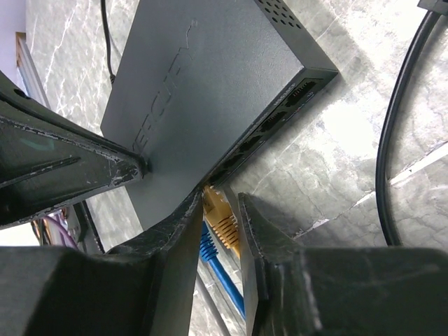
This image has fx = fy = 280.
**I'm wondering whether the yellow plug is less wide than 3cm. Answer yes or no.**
yes

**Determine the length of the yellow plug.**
roughly 4.1cm

